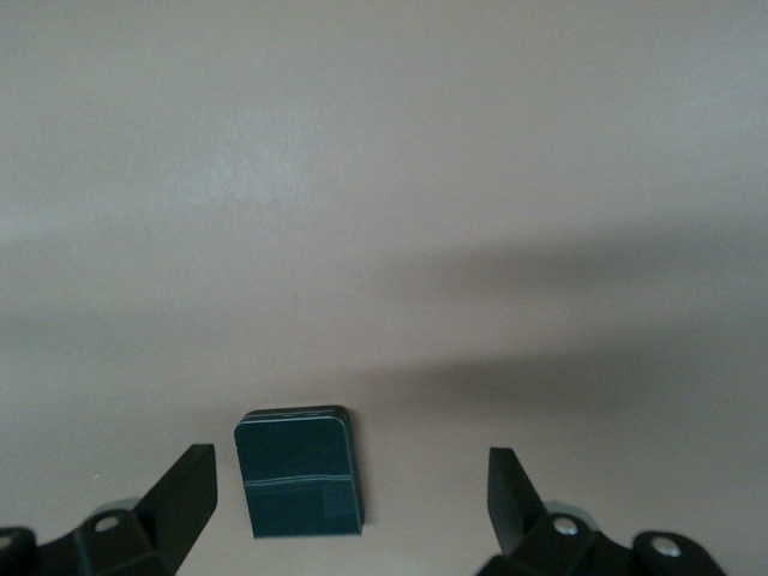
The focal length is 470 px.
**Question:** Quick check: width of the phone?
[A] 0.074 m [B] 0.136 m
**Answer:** A

